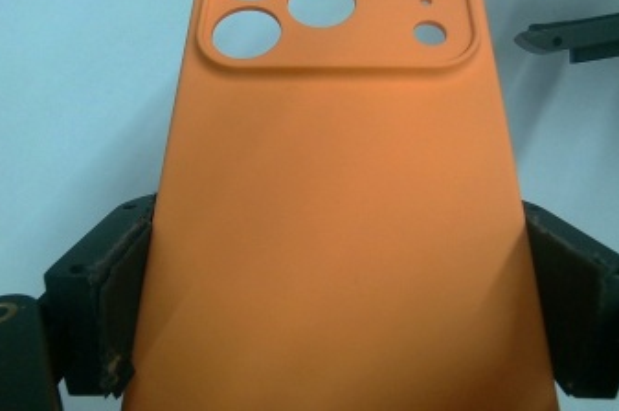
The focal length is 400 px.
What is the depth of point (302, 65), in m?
0.081
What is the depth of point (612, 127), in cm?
20.5
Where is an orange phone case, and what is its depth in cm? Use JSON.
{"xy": [340, 292], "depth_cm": 6.9}
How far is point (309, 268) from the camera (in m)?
0.070
